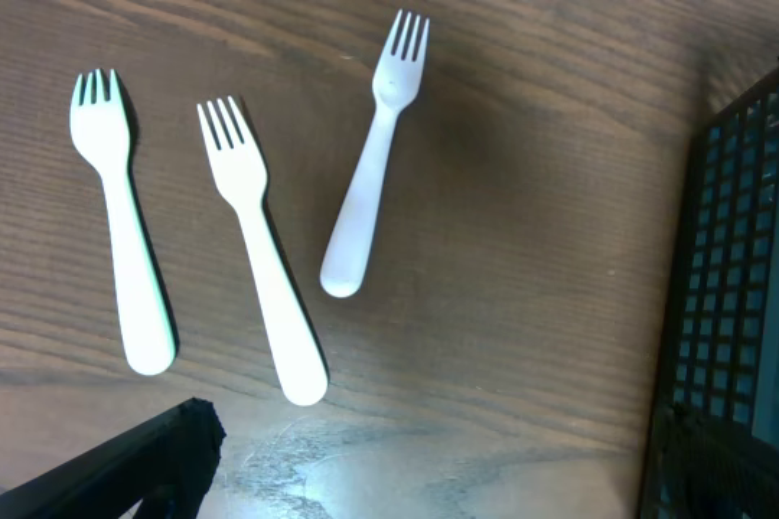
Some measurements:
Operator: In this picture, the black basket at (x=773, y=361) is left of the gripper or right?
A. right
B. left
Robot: A. right
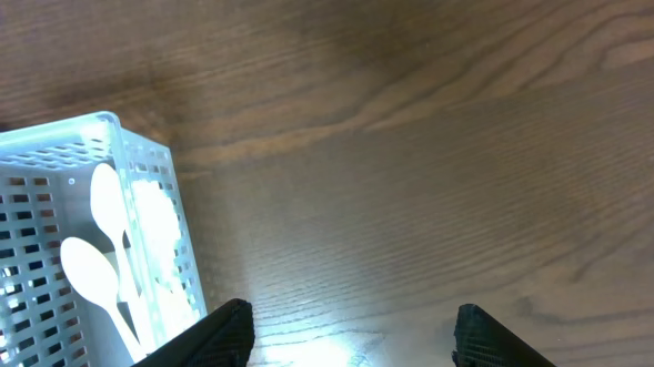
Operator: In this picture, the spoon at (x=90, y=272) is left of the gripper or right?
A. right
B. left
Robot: B. left
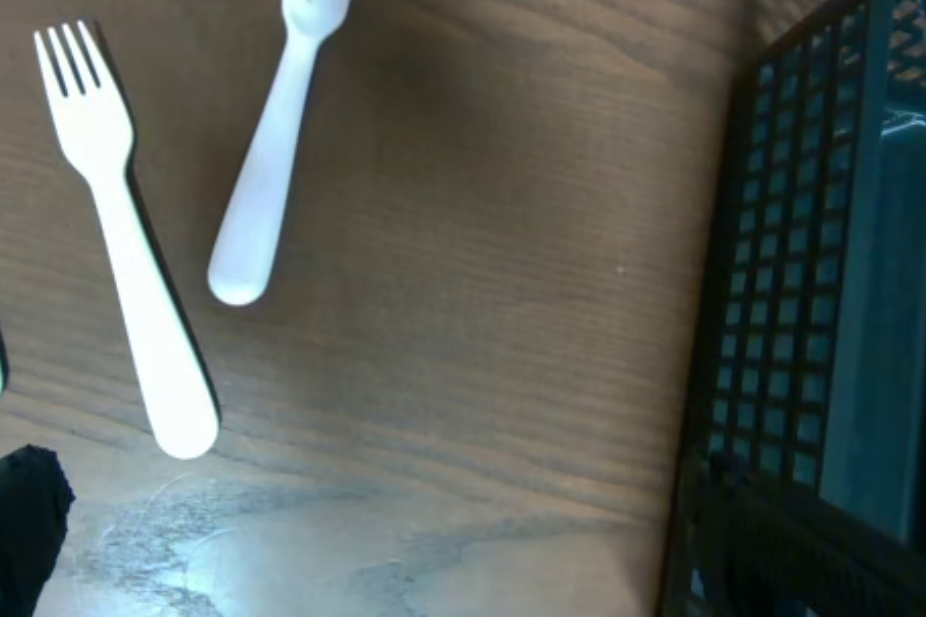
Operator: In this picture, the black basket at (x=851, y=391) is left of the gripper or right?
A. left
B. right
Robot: B. right
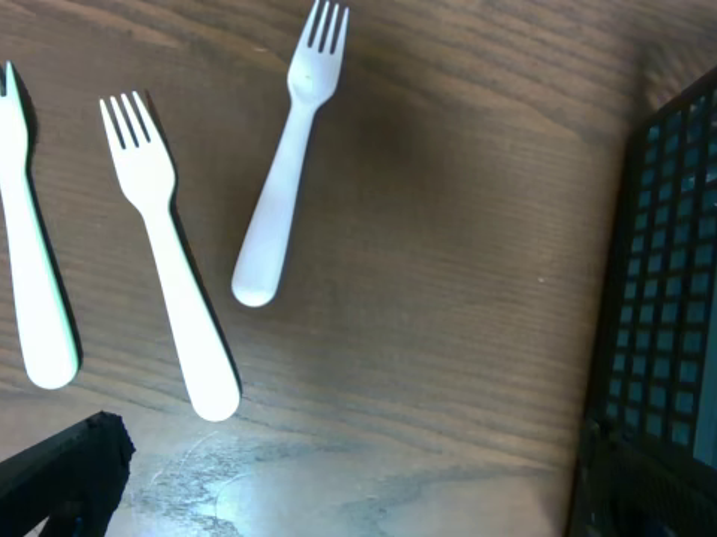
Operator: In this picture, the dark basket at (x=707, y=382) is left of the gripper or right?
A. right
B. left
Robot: A. right
